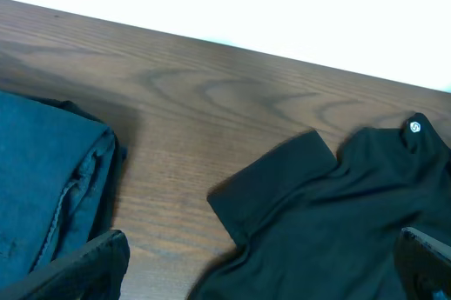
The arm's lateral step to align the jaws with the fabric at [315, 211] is 79 millimetres right.
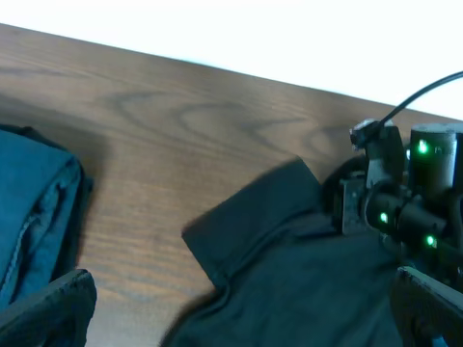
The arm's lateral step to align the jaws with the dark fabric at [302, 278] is 76 millimetres right.
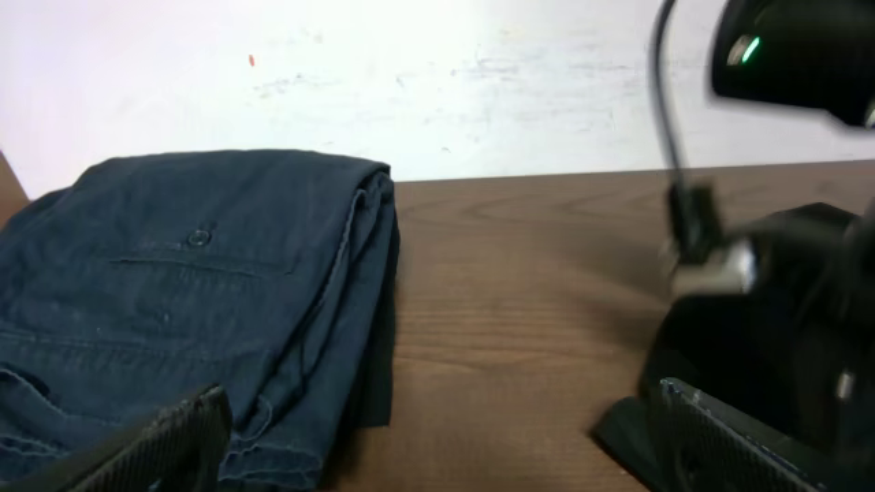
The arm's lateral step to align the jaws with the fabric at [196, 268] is 149 millimetres left.
